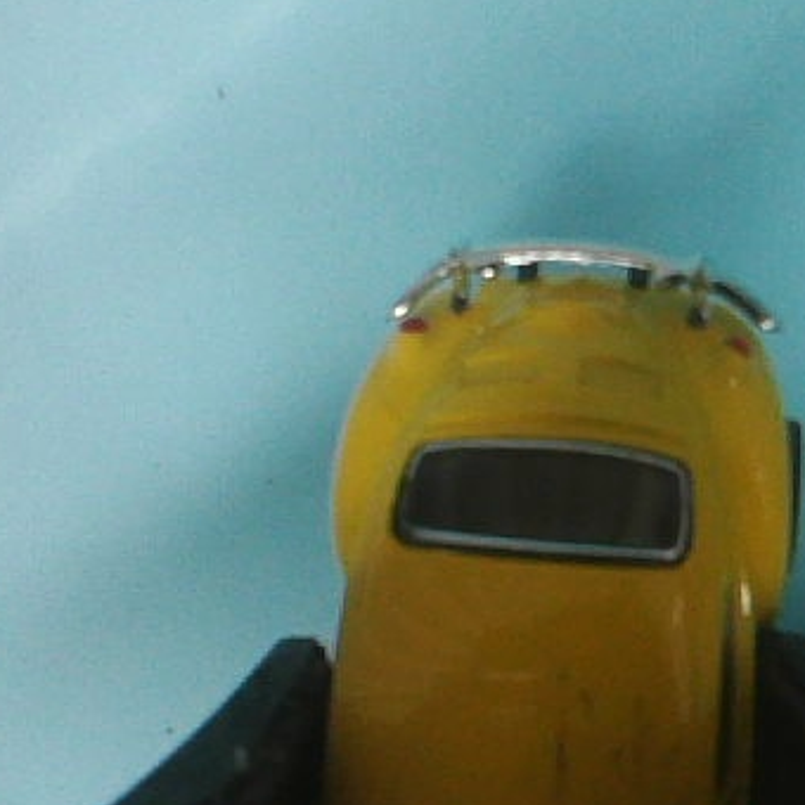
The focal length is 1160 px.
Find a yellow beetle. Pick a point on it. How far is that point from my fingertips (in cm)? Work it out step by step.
Where the fingertips would meet: at (535, 781), depth ≈ 11.6 cm
Yellow beetle: at (567, 498), depth ≈ 9.7 cm
Forward = object depth - fingertip depth = 9.7 - 11.6 = -1.9 cm
Right of the fingertips ≈ 0.3 cm
Down from the fingertips ≈ -2.9 cm
Straight-line distance = √(forward² + right² + down²) = √((-1.9)² + 0.3² + (-2.9)²) = 3.5 cm
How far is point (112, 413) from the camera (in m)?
0.189
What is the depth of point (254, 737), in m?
0.091
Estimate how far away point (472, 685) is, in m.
0.093
